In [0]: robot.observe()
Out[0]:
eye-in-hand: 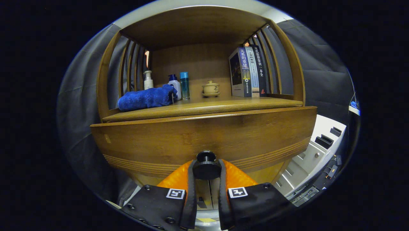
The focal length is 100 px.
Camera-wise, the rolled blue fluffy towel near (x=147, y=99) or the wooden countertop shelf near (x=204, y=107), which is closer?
the wooden countertop shelf
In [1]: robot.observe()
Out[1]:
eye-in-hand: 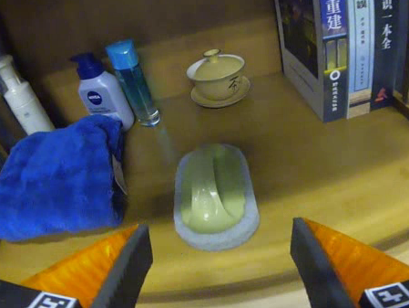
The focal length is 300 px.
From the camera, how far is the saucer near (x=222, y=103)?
16.7 in
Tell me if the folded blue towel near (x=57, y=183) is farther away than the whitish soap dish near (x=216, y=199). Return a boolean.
true
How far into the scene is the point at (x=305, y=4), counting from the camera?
11.1 in
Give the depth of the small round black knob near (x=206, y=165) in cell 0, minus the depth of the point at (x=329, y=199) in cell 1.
-6.2 in
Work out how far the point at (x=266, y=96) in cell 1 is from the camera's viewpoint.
17.4 in
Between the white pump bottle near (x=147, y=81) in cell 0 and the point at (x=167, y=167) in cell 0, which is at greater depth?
the white pump bottle near (x=147, y=81) in cell 0
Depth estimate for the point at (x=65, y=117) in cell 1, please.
20.4 in
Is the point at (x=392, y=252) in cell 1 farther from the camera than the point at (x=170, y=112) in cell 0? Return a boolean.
true
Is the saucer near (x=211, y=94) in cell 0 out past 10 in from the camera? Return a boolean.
true
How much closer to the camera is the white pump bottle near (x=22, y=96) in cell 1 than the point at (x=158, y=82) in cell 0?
4.9 in
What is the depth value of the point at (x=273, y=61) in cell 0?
10.3 in
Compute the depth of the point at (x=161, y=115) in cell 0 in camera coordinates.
7.2 in
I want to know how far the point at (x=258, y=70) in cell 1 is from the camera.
19.2 in
